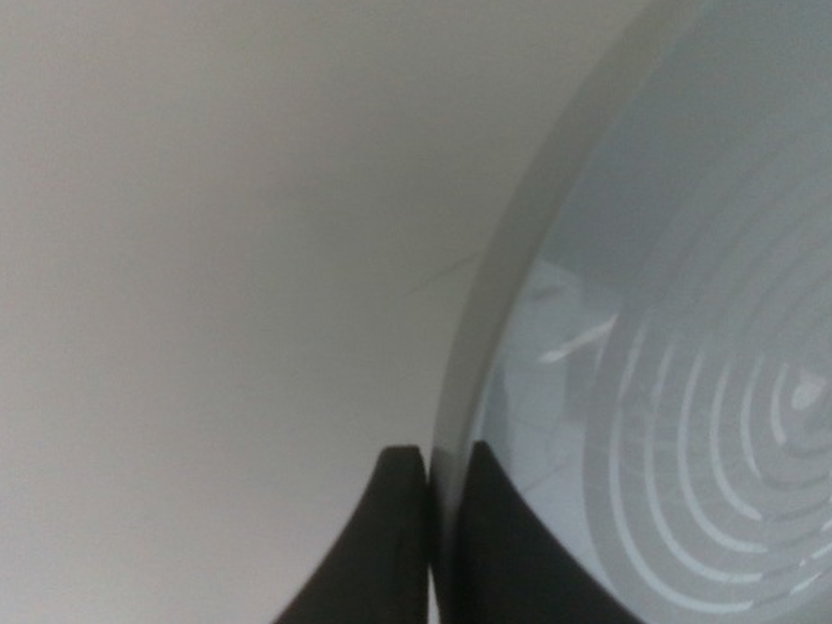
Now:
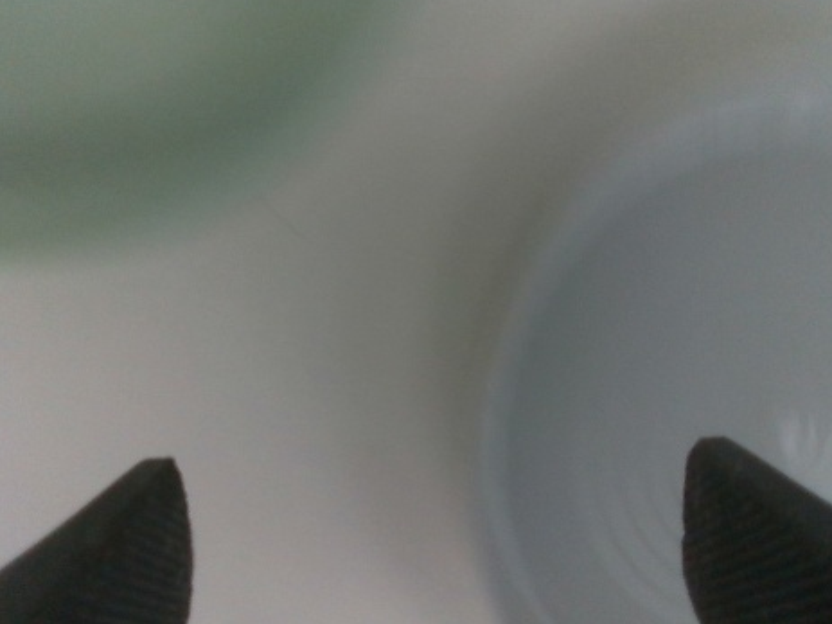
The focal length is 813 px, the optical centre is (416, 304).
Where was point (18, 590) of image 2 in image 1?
on the gripper
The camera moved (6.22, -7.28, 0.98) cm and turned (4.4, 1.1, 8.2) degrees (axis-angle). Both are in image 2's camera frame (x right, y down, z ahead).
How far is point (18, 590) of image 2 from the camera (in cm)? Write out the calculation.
Same point in image 1: it moves with the camera, so can't triangulate
Depth ≈ 8.3 cm
